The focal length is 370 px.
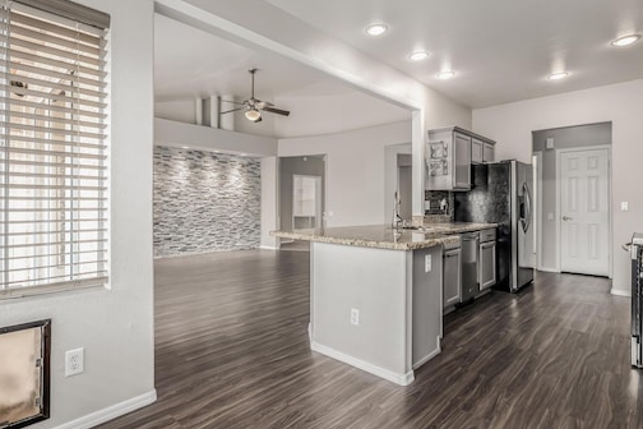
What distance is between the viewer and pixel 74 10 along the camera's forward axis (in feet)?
5.76

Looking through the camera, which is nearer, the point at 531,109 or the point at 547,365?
the point at 547,365

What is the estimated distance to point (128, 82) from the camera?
1.98m

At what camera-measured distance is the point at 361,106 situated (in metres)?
8.13

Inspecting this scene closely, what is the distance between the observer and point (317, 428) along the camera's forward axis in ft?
6.60

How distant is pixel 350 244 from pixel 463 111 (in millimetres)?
4346

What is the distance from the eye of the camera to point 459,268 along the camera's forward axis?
424 cm

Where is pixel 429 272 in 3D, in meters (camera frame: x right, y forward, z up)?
(0.80, 2.88, -0.43)

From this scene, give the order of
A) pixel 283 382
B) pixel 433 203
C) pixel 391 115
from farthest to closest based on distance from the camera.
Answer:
1. pixel 391 115
2. pixel 433 203
3. pixel 283 382

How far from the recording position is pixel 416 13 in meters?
3.15

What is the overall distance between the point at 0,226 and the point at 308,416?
6.03 ft

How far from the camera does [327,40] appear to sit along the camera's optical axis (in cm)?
348

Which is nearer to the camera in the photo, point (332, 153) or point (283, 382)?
point (283, 382)

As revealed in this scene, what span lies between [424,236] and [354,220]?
17.9 feet

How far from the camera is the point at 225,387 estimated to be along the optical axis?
7.85 feet

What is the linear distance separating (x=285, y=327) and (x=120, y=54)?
2648 mm

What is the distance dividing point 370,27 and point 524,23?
132 cm

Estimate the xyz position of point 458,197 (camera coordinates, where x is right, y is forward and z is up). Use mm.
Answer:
(1967, 5611, 254)

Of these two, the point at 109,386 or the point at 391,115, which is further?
the point at 391,115

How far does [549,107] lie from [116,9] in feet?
18.8

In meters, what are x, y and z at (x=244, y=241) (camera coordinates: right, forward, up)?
(-1.98, 9.39, -0.69)

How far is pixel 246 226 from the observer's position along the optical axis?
9.45 meters

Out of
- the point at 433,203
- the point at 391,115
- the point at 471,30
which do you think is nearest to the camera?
the point at 471,30
